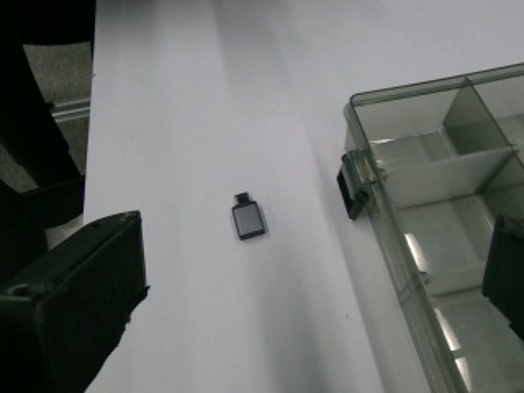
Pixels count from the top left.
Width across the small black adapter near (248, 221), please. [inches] 0.6 inches
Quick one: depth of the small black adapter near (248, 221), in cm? 19.2 centimeters
